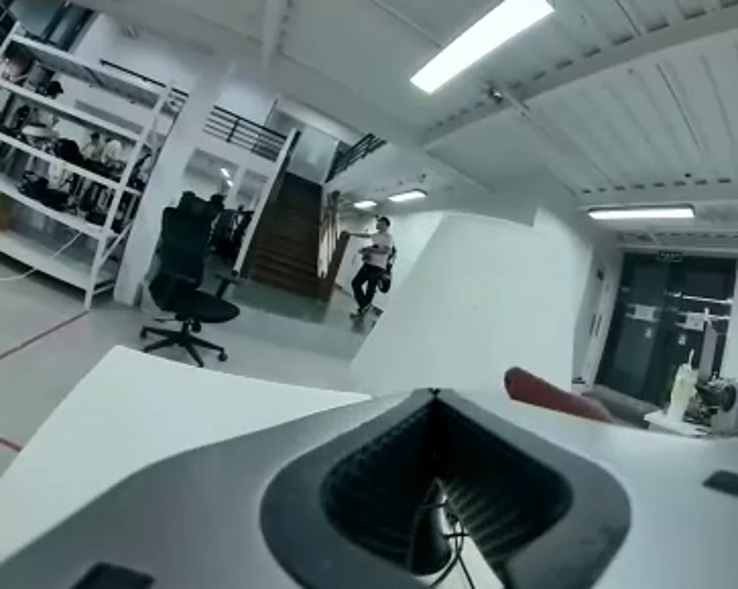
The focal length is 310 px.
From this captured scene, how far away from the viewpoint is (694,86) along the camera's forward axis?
1028 millimetres

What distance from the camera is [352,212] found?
5.13 metres

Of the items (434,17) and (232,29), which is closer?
(434,17)

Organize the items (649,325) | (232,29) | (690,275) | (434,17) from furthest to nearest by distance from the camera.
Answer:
1. (649,325)
2. (690,275)
3. (232,29)
4. (434,17)

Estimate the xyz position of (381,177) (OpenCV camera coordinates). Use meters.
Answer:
(0.164, -1.916, 4.795)

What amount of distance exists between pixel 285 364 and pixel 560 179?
12.155 feet

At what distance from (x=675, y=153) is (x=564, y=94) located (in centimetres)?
134.8

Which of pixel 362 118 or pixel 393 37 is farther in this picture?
pixel 362 118

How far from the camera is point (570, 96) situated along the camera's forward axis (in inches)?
69.84

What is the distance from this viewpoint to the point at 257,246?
15.403 ft

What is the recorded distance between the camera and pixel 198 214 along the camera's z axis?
2.20m

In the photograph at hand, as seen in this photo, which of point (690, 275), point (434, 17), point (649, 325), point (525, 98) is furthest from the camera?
point (649, 325)

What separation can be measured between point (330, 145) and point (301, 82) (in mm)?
2361

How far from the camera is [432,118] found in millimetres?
2986

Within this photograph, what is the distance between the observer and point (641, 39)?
962mm

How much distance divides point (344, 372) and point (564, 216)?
3.19 m

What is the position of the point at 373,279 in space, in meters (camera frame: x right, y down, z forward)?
(0.058, -0.232, 4.727)

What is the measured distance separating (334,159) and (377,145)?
1.10 meters

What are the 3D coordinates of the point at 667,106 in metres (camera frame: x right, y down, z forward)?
(2.178, -1.338, 1.318)

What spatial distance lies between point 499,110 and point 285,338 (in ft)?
10.34

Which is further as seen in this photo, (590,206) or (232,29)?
(590,206)

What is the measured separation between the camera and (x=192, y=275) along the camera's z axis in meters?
2.29

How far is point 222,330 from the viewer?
3.09m
